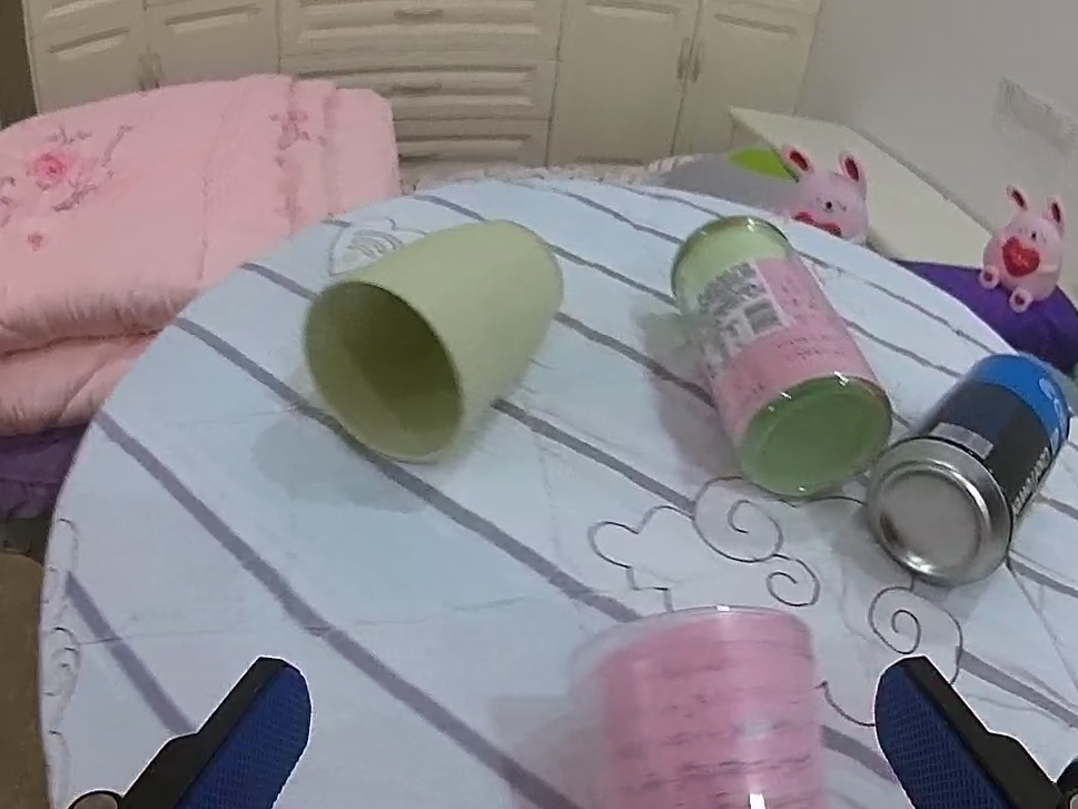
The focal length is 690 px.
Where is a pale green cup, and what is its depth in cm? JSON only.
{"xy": [488, 278], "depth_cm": 25.5}
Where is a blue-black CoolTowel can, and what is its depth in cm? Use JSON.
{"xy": [951, 490], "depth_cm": 22.5}
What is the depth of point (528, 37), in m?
1.638
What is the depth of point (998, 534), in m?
0.220
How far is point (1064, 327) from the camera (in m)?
0.787
